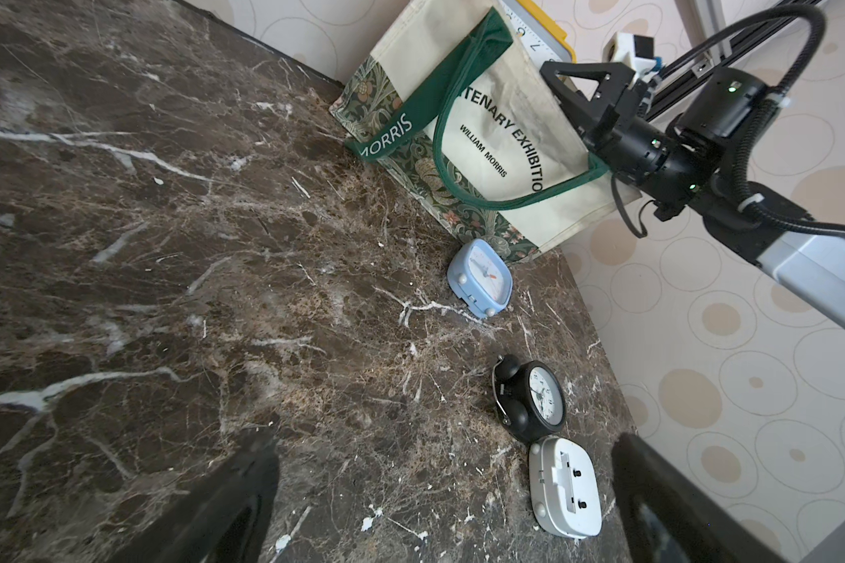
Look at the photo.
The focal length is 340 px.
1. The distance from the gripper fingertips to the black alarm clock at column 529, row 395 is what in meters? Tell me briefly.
0.330 m away.
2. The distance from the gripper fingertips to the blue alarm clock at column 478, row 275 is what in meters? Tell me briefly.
0.374 m away.
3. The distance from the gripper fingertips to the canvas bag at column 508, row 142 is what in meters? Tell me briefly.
0.338 m away.
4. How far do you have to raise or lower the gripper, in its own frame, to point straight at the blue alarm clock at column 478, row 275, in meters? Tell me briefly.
Move the gripper 0.141 m down.
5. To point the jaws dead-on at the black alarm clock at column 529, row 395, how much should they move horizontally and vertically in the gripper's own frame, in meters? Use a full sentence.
Move the gripper 0.097 m to the right and 0.223 m down.
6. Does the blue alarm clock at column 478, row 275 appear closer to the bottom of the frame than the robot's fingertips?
No.
